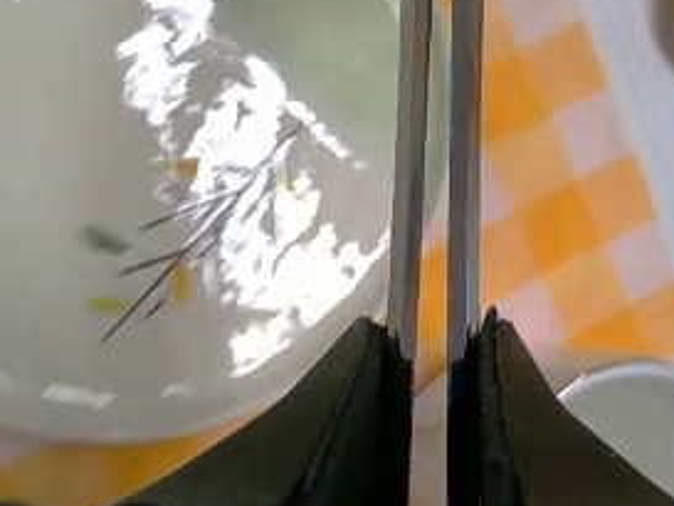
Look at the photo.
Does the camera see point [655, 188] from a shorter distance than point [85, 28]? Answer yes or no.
No.
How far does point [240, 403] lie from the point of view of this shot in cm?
31.1cm.
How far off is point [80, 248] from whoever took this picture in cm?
30.3cm.
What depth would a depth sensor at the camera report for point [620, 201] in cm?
33.9cm.
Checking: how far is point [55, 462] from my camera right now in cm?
30.2cm.
